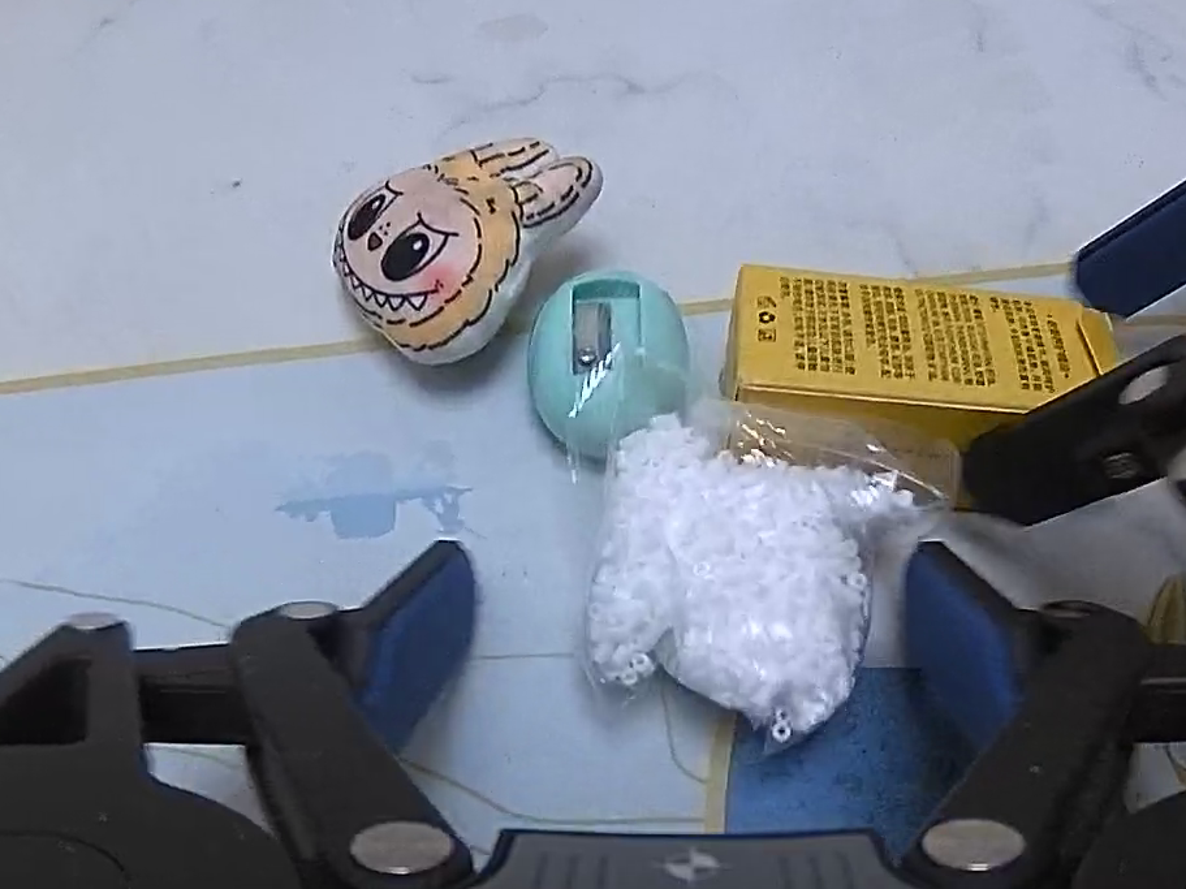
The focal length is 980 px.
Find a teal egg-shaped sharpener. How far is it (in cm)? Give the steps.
Location: (607, 371)
Edge pixels: (531, 404), (679, 310)
Apparent span = √((679 - 531)² + (404 - 310)²) = 175 px
Actual span ≈ 3.4 cm
Distance = focal length × actual span / apparent span = 980 × 3.4 / 175 = 19.0 cm
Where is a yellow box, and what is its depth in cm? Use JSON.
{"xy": [914, 346], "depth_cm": 17.2}
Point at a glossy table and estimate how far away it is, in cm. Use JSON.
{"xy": [177, 70], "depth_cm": 27.6}
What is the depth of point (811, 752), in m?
0.150
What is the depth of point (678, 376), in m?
0.180
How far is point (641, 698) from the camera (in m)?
0.155
